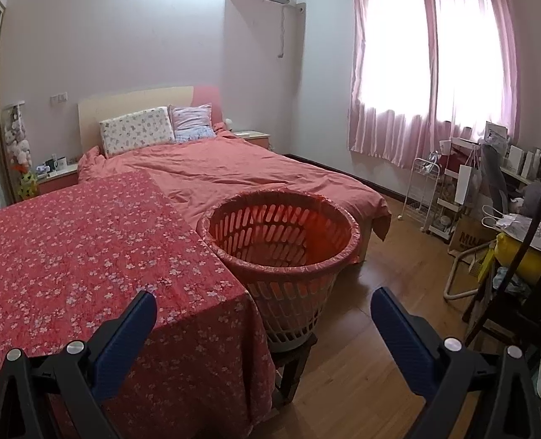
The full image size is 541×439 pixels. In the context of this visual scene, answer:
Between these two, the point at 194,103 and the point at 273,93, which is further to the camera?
the point at 273,93

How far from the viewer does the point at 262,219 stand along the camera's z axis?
55.3 centimetres

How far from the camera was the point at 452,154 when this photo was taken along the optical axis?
1.50 meters

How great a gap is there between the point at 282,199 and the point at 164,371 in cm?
39.9

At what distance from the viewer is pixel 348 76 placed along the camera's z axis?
7.915 feet

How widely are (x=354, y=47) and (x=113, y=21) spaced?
2.42 metres

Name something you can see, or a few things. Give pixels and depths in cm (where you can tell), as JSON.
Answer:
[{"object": "red floral cloth", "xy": [68, 255], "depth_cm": 29.2}, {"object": "bed", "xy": [248, 172]}, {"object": "orange slotted basket", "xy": [280, 234], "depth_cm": 57.0}, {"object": "wood floor", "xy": [370, 343], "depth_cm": 94.3}, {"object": "white rack", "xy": [424, 188], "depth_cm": 205.1}]

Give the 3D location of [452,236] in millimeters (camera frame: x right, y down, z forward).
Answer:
(1401, 129, 1633)

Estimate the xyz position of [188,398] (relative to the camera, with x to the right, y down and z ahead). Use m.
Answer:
(-0.111, 0.245, 0.276)

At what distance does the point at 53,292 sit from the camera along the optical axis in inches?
8.78

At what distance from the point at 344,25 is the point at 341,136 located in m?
1.35

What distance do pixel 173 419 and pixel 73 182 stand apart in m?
2.07

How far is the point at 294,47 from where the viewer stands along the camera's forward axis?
2.80m

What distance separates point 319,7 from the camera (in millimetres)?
2323

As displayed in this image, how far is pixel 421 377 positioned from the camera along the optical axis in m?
0.06

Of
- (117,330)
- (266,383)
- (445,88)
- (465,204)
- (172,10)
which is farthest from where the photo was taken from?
(172,10)

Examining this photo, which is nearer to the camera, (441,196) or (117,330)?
(117,330)

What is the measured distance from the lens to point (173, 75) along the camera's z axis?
2132 mm
